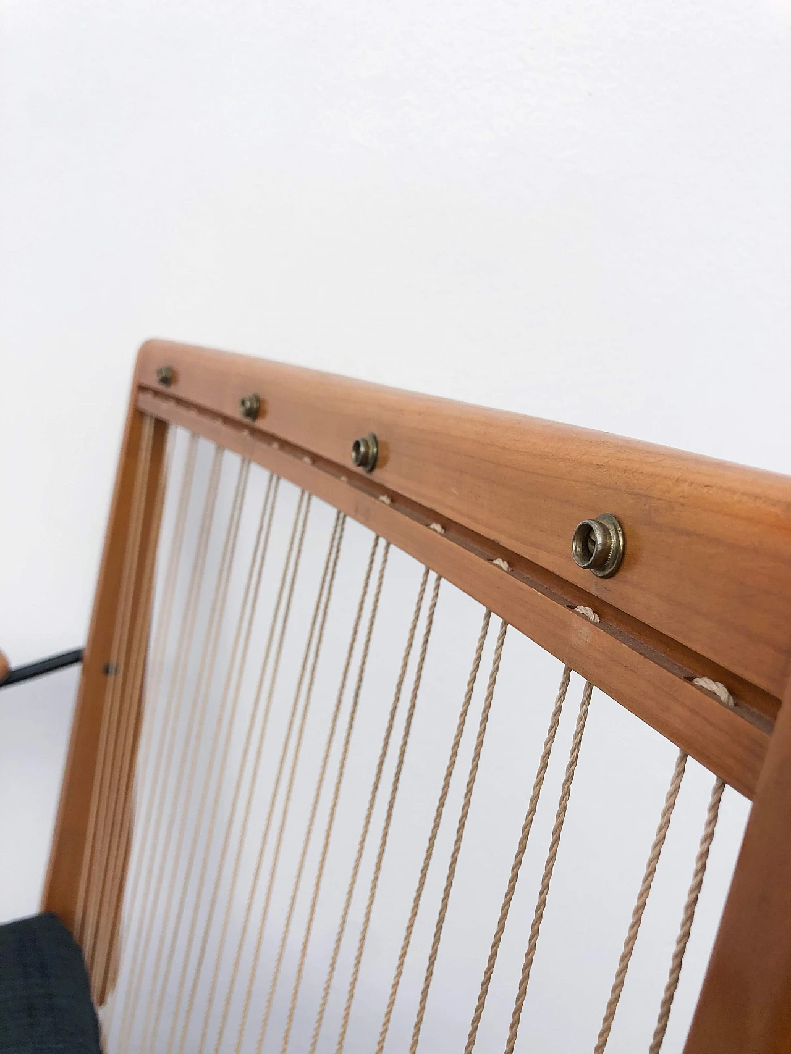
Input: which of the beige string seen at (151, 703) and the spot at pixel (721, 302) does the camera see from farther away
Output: The beige string seen at (151, 703) is more distant.
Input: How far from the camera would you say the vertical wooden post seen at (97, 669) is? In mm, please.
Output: 990 mm or so.
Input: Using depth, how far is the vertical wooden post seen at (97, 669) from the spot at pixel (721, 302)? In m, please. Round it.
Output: Approximately 0.48 m.
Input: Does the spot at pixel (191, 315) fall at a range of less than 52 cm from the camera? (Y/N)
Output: N.
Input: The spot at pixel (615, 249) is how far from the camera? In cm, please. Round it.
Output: It's roughly 88 cm from the lens.
